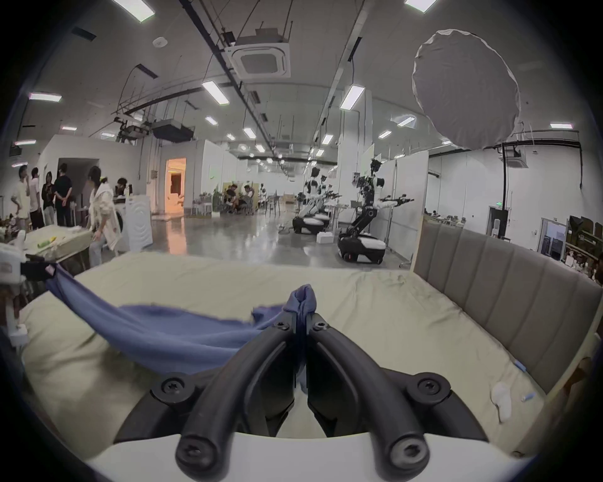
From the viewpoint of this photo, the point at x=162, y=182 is 5.95 meters away.
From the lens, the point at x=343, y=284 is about 0.83 meters away.
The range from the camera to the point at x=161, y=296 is 0.54 meters.
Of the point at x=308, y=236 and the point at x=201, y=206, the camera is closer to the point at x=308, y=236.
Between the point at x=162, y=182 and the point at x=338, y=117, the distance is 7.89 meters.
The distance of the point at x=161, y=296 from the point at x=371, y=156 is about 3.97 meters.
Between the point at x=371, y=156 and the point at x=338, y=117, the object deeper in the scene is the point at x=338, y=117.
